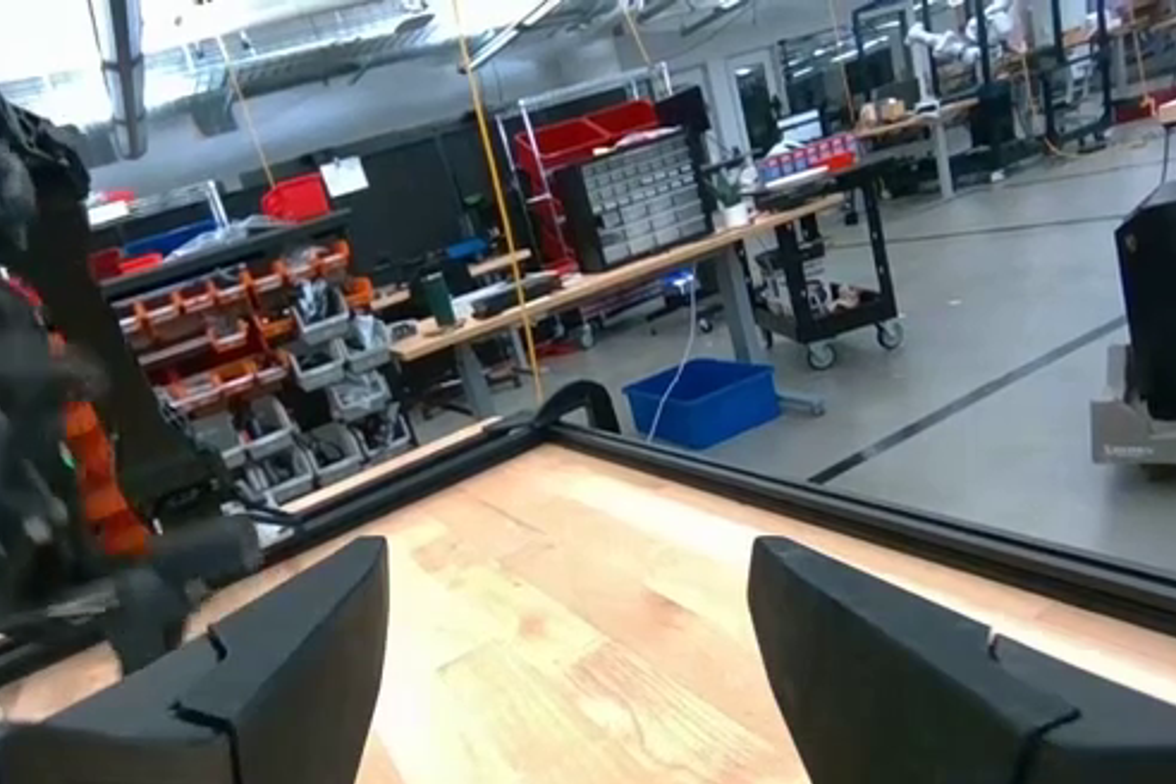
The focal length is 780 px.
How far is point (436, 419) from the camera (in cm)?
338.1
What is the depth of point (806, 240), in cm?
333.2
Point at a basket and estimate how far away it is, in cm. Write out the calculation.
Position in the image: (723, 402)
Endpoints: (637, 426), (772, 377)
Apparent span = √((772 - 637)² + (426 - 377)²) = 144 px
Real span ≈ 53.5 cm
Depth = focal length · real span / apparent span = 780 · 53.5 / 144 = 289.8 cm
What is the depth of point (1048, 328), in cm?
294.3
